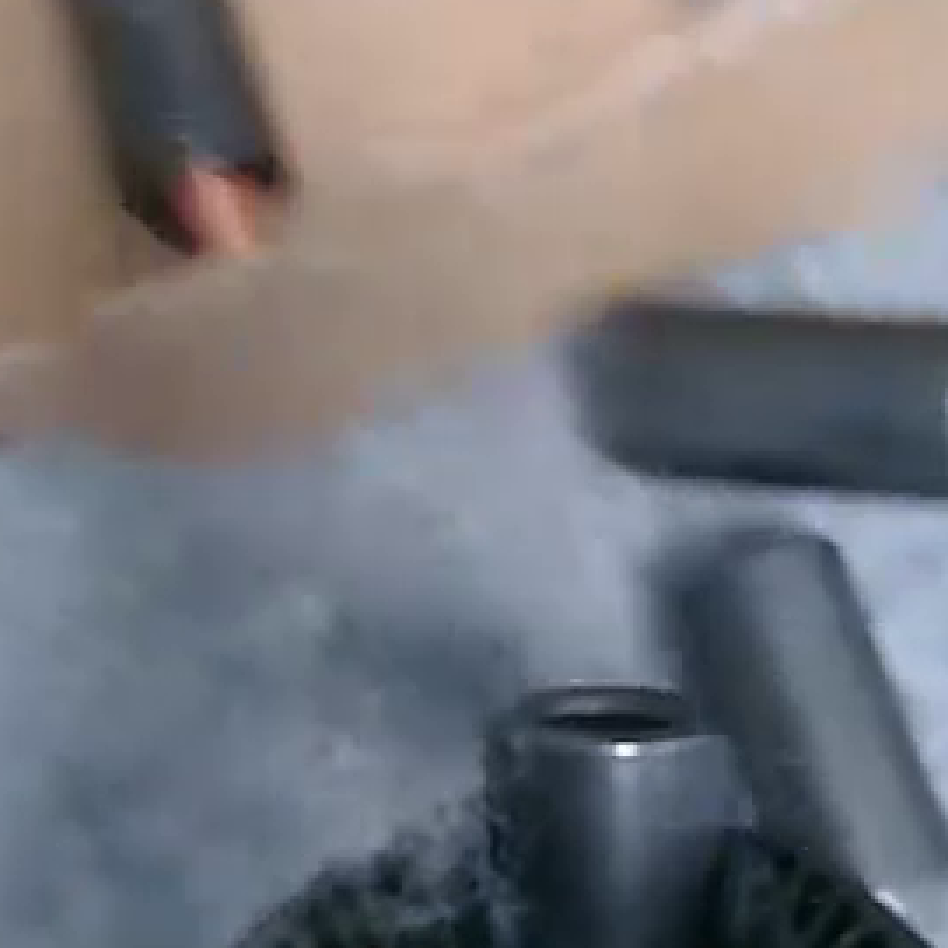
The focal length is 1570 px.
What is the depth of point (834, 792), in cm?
14.8
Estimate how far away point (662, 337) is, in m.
0.157
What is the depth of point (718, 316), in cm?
15.6
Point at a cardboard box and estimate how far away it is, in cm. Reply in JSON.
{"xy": [613, 5], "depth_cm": 17.2}
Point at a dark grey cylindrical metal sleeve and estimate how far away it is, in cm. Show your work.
Location: (806, 400)
Opposite edges: (777, 483), (789, 312)
Size in pixels = sqrt((789 - 777)**2 + (483 - 312)**2) = 171 px
Actual size ~ 1.6 cm
Depth = focal length * actual size / size in pixels = 1570 * 1.6 / 171 = 14.7 cm
